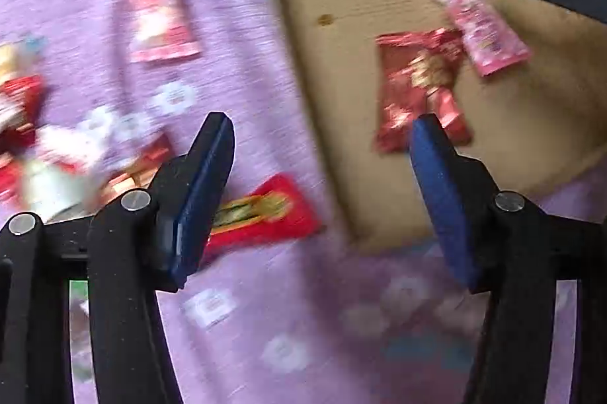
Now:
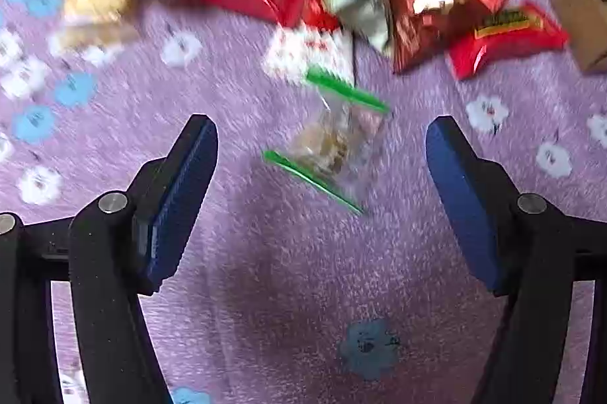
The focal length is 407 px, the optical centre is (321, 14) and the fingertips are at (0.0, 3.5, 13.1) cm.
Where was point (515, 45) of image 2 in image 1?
[248, 239]
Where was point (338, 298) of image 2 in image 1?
out of view
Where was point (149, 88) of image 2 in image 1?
out of view
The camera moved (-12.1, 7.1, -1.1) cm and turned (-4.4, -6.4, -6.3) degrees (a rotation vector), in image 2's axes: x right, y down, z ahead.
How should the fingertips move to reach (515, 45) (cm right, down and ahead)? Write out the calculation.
Same point in image 1: (248, 239)
Lens distortion: too large to triangulate
Estimated depth ~ 17.8 cm
Right of the camera ~ 9.3 cm
Down from the camera ~ 1.4 cm
From the fingertips = (right, down, depth) - fingertips = (9.3, 1.4, 17.8) - (0.0, 3.5, 13.1) = (9.3, -2.1, 4.7) cm
Between the fingers? no
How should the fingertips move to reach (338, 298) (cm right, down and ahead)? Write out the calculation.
Same point in image 1: out of view, so can't triangulate
Estimated depth ~ 11.9 cm
Right of the camera ~ 0.6 cm
Down from the camera ~ 10.1 cm
From the fingertips = (right, down, depth) - fingertips = (0.6, 10.1, 11.9) - (0.0, 3.5, 13.1) = (0.6, 6.6, -1.2) cm
Between the fingers? no
